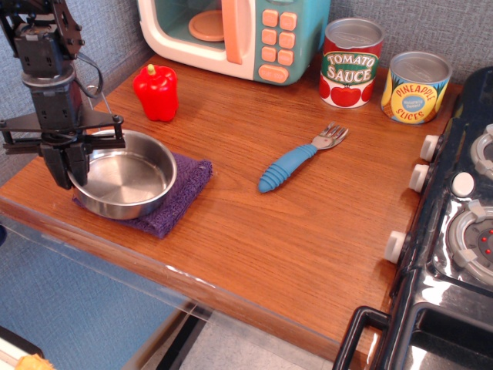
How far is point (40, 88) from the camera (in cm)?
35.5
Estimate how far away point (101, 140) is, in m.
0.410
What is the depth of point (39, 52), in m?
0.346
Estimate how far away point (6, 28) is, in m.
0.339
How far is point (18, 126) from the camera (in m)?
0.389
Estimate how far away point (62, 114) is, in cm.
38.1
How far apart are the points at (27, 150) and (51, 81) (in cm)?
8.0
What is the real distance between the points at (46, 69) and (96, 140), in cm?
7.5
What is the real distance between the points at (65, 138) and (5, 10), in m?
0.119
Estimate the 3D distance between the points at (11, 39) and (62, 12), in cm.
4.5
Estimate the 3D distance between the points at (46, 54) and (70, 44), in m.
0.019
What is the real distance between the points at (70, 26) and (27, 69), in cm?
4.6
